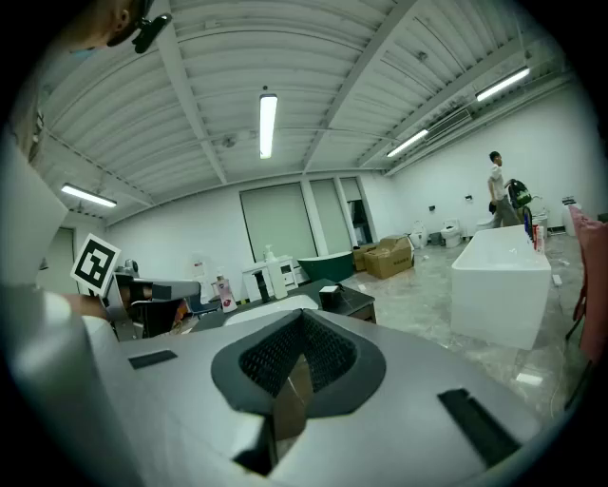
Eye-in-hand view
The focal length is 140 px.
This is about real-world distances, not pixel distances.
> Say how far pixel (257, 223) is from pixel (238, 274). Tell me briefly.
I get 4.1 ft.
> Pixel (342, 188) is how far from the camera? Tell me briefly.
Estimated at 12.5 ft.
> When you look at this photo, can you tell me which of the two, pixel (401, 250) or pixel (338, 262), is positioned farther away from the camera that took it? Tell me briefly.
I think pixel (338, 262).
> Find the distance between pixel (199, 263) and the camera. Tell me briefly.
That's 8.7 ft.
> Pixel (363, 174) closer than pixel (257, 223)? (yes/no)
no
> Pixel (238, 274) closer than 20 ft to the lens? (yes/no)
yes
